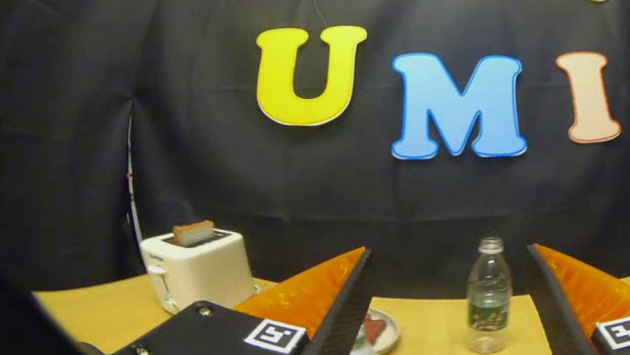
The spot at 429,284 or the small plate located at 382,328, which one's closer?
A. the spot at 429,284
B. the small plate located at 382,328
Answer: B
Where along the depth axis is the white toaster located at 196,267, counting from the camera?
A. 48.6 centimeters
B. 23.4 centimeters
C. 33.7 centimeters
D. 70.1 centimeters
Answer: A
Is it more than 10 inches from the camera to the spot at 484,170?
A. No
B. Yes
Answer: B
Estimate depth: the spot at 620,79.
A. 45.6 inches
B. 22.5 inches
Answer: B
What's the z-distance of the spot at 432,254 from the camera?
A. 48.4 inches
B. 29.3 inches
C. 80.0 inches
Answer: B
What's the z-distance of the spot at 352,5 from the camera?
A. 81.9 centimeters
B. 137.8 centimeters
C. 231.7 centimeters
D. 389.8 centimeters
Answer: A
